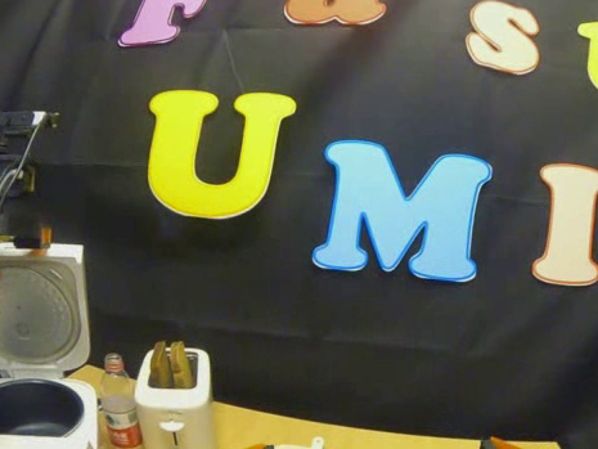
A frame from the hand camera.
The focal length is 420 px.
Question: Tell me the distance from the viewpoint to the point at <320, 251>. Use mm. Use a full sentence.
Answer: The point at <320, 251> sits 836 mm from the camera.

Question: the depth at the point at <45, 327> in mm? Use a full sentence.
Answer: Measured from the camera, the point at <45, 327> is 545 mm away.

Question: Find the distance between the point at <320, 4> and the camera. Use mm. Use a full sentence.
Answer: The z-distance from the camera to the point at <320, 4> is 822 mm.

